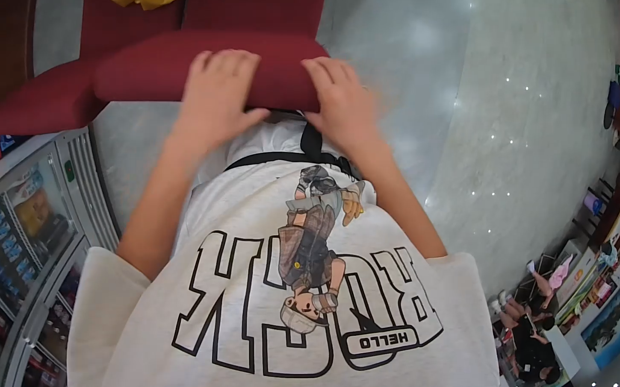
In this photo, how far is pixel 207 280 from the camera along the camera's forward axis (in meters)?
0.175

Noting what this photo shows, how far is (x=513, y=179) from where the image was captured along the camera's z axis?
191.9cm

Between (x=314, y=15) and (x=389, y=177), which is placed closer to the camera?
(x=389, y=177)

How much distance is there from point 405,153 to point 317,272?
5.001 feet

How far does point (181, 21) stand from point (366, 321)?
3.196 ft

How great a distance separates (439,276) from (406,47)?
1.333 metres

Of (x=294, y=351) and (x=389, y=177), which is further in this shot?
(x=389, y=177)

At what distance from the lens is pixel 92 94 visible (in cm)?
30.3

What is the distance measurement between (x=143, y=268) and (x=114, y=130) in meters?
1.430

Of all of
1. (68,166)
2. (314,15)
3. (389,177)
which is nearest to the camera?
(389,177)

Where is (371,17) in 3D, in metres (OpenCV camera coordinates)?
(0.315, -0.897, 1.099)

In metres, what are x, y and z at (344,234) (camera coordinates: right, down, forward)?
(0.035, 0.041, 0.263)

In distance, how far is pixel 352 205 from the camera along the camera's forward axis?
0.271m

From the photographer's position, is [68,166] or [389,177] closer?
[389,177]

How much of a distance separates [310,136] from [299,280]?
236mm

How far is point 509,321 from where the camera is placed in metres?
2.675

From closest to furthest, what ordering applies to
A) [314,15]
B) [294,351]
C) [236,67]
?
1. [294,351]
2. [236,67]
3. [314,15]

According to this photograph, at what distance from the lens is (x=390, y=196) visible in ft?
1.137

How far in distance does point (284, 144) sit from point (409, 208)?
20.4 centimetres

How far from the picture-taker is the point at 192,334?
5.47 inches

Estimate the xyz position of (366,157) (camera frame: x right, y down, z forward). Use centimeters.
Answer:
(7.6, -4.8, 34.3)

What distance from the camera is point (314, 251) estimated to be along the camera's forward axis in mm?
227

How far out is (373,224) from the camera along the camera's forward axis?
0.296 metres
